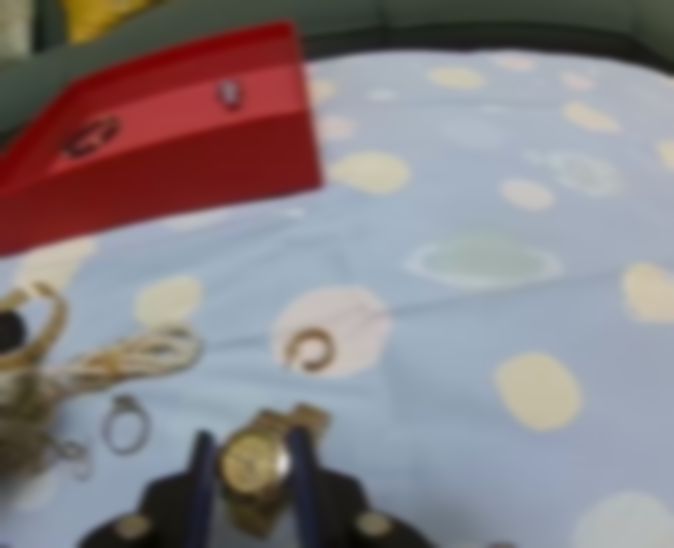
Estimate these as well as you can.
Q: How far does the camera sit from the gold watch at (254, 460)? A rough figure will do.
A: approximately 11 cm
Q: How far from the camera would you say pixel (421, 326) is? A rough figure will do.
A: approximately 17 cm
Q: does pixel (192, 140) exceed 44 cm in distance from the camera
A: no
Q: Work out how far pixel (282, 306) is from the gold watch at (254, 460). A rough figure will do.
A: approximately 8 cm
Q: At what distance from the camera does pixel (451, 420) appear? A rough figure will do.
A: approximately 14 cm
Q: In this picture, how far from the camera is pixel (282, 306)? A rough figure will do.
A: approximately 18 cm
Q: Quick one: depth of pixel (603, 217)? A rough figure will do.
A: approximately 21 cm
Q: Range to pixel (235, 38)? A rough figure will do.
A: approximately 38 cm
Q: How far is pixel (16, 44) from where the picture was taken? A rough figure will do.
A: approximately 95 cm
